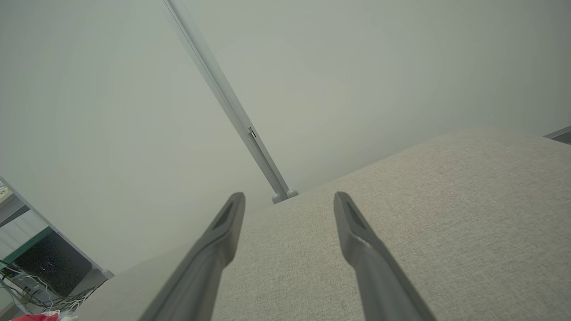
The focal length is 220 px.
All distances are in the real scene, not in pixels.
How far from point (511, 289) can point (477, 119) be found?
69.3 centimetres

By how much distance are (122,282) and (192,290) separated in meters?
0.65

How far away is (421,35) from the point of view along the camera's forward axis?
56.7 cm

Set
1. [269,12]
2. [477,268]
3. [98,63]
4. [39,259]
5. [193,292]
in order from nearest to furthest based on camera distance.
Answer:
[193,292] → [477,268] → [269,12] → [98,63] → [39,259]

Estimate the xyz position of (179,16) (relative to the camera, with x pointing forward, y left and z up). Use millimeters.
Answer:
(584, 285, 443)

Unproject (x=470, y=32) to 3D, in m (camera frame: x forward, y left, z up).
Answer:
(0.555, -0.496, 0.391)

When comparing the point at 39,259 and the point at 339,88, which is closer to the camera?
the point at 339,88

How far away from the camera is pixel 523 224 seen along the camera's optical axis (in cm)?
20.3

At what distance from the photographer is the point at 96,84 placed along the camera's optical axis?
26.70 inches

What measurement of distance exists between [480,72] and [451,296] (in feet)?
2.33

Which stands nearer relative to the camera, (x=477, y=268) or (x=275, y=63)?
(x=477, y=268)

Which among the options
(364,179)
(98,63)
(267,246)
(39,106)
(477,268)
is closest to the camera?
(477,268)

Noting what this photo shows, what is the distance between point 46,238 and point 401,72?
259.4cm

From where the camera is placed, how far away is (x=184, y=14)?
0.58 m

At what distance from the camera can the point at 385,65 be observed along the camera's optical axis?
60.5 cm

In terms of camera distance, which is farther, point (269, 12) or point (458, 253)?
point (269, 12)

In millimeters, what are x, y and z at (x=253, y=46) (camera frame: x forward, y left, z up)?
(603, 86, 367)

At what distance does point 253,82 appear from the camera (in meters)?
0.65

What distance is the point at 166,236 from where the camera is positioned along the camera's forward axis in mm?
950

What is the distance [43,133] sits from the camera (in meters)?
0.76

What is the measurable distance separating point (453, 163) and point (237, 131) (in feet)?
1.95

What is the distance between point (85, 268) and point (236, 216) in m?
2.54

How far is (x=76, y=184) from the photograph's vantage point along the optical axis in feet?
2.78
